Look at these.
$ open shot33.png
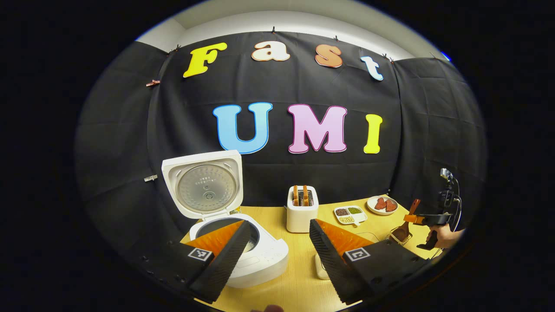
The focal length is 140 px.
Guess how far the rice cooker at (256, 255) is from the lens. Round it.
9 inches

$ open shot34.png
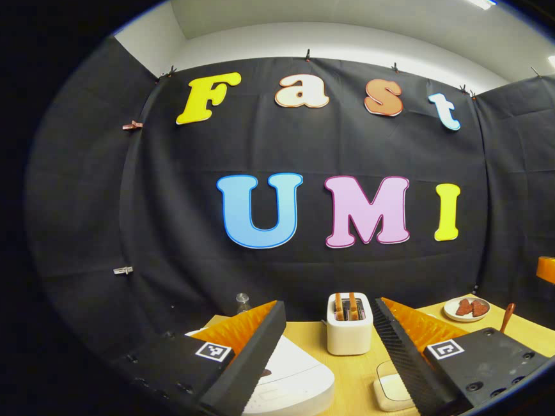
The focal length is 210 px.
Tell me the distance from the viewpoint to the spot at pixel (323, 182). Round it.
30 inches

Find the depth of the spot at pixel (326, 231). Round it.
29 inches

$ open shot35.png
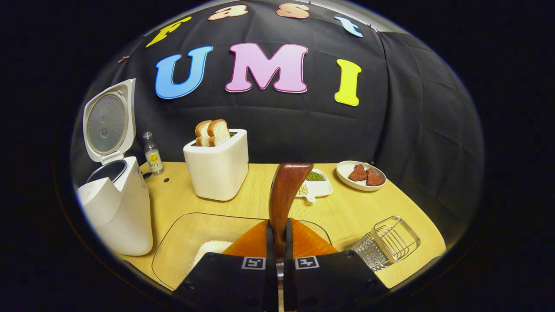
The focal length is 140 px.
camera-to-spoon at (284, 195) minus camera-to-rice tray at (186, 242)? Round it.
-3 inches

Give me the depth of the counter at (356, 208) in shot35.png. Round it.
12 inches

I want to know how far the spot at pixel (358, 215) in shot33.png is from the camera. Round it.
22 inches

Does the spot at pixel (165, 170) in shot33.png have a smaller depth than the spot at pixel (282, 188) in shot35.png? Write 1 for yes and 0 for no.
0

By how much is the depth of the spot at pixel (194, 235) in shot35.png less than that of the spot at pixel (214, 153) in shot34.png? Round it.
23 inches

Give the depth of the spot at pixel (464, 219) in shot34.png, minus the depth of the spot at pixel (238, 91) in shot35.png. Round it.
6 inches

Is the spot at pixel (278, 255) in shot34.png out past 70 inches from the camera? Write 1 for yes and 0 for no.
0

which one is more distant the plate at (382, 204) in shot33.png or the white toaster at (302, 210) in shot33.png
the plate

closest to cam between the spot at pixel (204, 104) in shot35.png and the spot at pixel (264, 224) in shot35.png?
the spot at pixel (264, 224) in shot35.png

